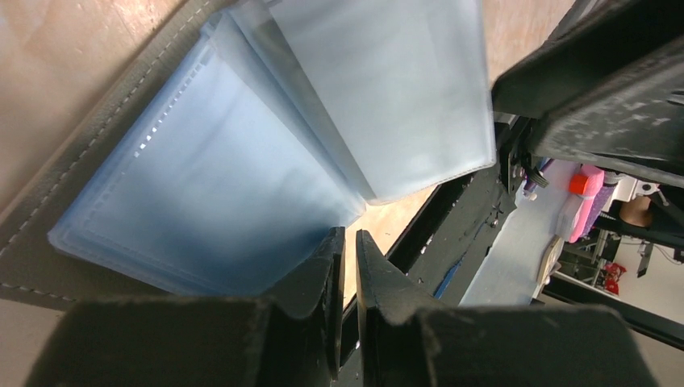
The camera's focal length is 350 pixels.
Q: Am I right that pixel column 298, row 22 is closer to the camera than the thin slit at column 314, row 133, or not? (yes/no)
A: yes
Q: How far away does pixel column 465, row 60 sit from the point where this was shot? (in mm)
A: 108
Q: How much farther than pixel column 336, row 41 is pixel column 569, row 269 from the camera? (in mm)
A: 5596
